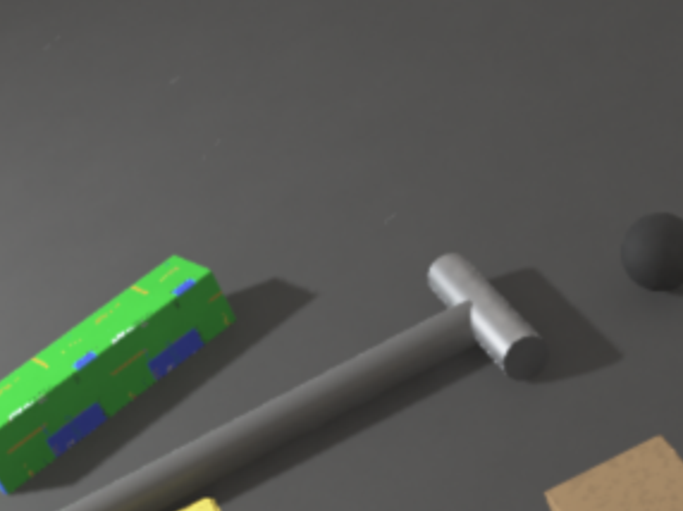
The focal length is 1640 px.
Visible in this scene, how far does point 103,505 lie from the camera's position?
869 mm

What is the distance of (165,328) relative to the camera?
99.3 cm

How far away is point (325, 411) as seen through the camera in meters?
0.884

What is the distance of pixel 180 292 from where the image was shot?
3.262 ft

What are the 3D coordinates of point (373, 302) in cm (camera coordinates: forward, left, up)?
(98.4, -1.9, -2.8)

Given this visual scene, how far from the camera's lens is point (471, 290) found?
35.72 inches

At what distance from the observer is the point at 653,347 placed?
2.788ft

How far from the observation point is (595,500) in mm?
647

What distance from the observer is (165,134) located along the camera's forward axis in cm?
129.4

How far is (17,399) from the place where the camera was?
3.141 ft
